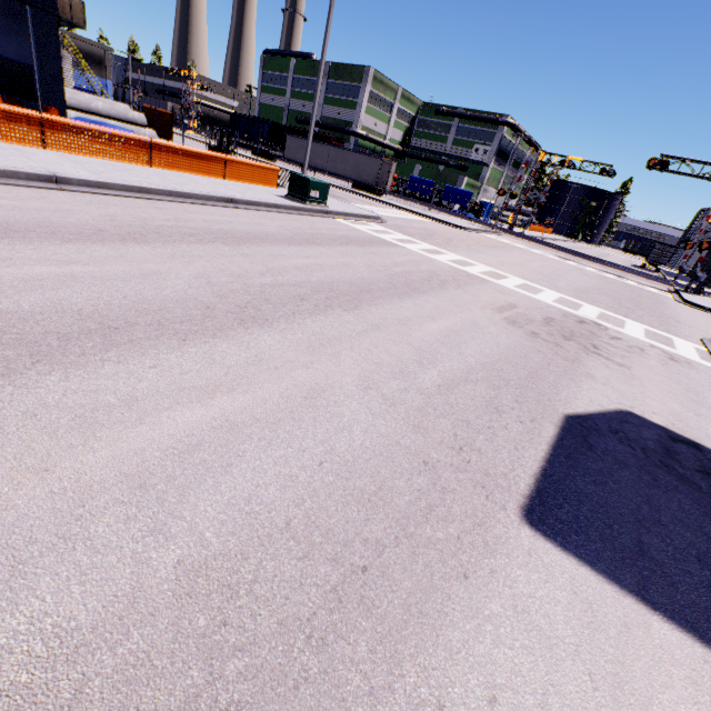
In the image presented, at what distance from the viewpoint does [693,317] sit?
59.0 feet

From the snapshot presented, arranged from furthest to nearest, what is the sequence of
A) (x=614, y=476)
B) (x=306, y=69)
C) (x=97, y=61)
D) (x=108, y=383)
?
(x=97, y=61) → (x=306, y=69) → (x=614, y=476) → (x=108, y=383)

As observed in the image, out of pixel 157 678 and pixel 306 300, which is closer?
pixel 157 678

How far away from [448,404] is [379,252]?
862cm

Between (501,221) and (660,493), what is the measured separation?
235 feet

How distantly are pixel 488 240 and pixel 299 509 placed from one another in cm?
2834

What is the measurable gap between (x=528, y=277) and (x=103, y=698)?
17373 mm

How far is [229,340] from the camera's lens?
4.52 meters

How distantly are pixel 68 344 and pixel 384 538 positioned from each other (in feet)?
11.9

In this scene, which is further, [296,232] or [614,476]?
[296,232]

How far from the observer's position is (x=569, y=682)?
2086 millimetres

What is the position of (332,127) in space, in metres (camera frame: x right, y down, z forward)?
(-3.54, -35.46, 55.22)

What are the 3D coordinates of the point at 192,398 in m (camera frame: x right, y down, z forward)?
(-1.56, 0.41, 3.41)

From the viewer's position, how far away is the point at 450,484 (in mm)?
3262

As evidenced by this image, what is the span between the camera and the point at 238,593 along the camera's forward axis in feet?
6.75

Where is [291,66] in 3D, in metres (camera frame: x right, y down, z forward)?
(-10.61, -48.06, 59.03)

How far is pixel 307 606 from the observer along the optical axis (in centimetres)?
209

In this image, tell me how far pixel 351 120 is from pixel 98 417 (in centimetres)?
6359

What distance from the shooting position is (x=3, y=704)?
1.48m

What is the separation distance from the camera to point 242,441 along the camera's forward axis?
3.09m

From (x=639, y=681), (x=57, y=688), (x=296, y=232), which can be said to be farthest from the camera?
(x=296, y=232)

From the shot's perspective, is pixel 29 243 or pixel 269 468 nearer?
pixel 269 468

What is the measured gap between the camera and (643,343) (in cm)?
1011
